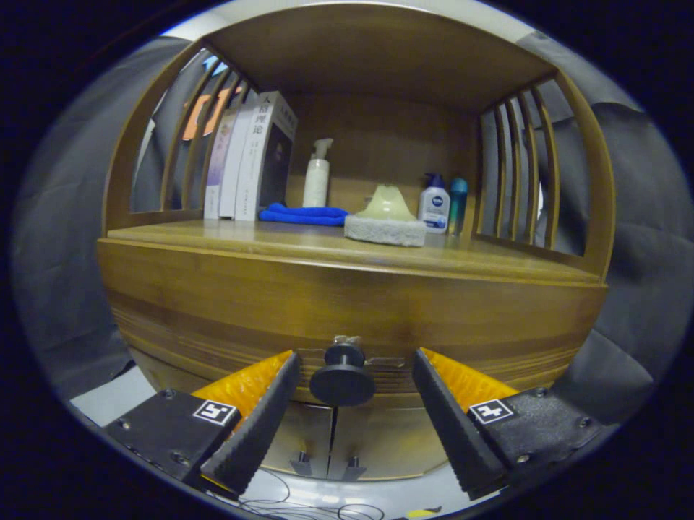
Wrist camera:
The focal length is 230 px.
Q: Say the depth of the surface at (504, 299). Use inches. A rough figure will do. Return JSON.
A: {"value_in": 5}
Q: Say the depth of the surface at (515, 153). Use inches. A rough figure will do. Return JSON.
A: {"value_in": 11}
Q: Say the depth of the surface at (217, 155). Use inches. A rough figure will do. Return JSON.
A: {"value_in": 12}
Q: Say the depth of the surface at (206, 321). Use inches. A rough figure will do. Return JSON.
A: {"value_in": 6}
